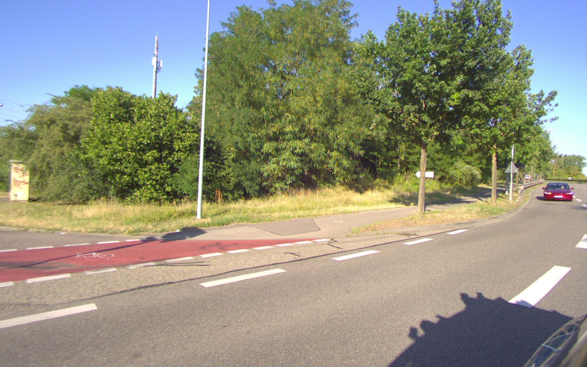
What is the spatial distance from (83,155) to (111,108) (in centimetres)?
238

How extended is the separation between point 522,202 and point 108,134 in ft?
79.4

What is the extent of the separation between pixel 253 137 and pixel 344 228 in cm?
1069

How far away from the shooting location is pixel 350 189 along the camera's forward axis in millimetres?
25248

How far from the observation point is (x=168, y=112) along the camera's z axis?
16.0 metres

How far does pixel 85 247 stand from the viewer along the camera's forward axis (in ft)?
25.6

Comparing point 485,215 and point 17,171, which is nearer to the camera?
point 485,215

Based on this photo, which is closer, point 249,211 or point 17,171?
point 249,211

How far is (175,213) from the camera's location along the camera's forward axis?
1286cm

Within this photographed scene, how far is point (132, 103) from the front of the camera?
53.4 ft

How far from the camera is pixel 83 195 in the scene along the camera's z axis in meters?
15.8

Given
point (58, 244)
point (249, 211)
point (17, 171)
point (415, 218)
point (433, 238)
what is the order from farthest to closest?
point (17, 171) > point (249, 211) > point (415, 218) > point (433, 238) > point (58, 244)

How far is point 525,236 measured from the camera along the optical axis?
9.83 meters

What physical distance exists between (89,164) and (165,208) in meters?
4.29

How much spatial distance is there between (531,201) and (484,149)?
22.3 ft

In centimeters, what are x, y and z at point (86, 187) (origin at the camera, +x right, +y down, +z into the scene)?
(-911, 18, 1430)

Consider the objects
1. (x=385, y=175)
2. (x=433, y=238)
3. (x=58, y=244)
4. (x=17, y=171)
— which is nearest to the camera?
(x=58, y=244)

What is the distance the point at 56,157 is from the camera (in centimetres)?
1423

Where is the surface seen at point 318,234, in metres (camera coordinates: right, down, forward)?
(0.79, 1.56, 10.37)

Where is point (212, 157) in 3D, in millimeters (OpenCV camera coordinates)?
(-4334, -1316, 17476)

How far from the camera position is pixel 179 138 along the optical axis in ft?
52.3

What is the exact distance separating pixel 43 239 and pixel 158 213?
4.08 metres

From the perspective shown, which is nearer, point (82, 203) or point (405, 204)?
point (82, 203)
